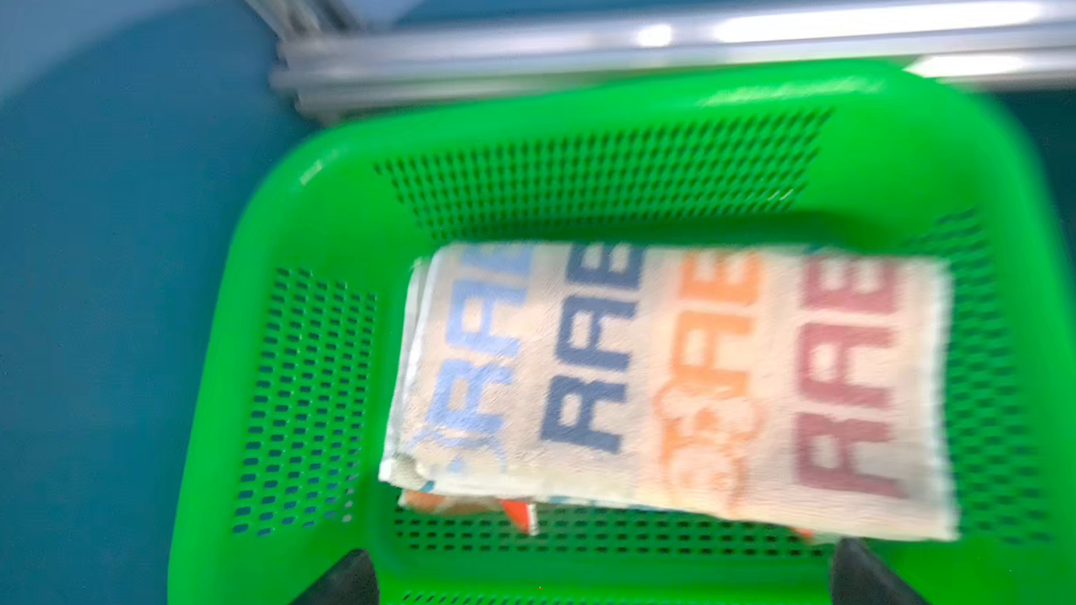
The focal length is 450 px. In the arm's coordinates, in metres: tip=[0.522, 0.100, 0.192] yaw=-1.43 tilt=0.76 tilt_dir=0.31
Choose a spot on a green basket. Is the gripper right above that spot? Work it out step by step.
Green basket: pixel (847, 153)
Going straight down, the gripper lands at: (640, 469)
Gap right in the picture ~ 0.111 m
Gap up in the picture ~ 0.143 m
Picture right, in the arm's axes = (cos(yaw), sin(yaw)) = (cos(-1.43), sin(-1.43)) = (0.140, -0.990)
Picture up, in the arm's axes = (-sin(yaw), cos(yaw)) = (0.990, 0.140)
Move = gap right * picture right + gap up * picture up = 0.111 * (0.140, -0.990) + 0.143 * (0.990, 0.140) = (0.157, -0.090) m
New position = tip + move = (0.522, 0.100) + (0.157, -0.090) = (0.679, 0.010) m
Length of the move = sqrt(0.157**2 + (-0.090)**2) = 0.181 m
Lined up (within 0.02 m)? 0.181 >= 0.02, so no
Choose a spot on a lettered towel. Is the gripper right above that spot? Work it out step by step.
Lettered towel: pixel (725, 383)
Going straight down, the gripper lands at: (640, 469)
Gap right in the picture ~ 0.044 m
Gap up in the picture ~ 0.037 m
Picture right, in the arm's axes = (cos(yaw), sin(yaw)) = (cos(-1.43), sin(-1.43)) = (0.140, -0.990)
Picture up, in the arm's axes = (-sin(yaw), cos(yaw)) = (0.990, 0.140)
Move = gap right * picture right + gap up * picture up = 0.044 * (0.140, -0.990) + 0.037 * (0.990, 0.140) = (0.043, -0.038) m
New position = tip + move = (0.522, 0.100) + (0.043, -0.038) = (0.565, 0.062) m
Length of the move = sqrt(0.043**2 + (-0.038)**2) = 0.057 m
Lined up (within 0.02 m)? 0.057 >= 0.02, so no
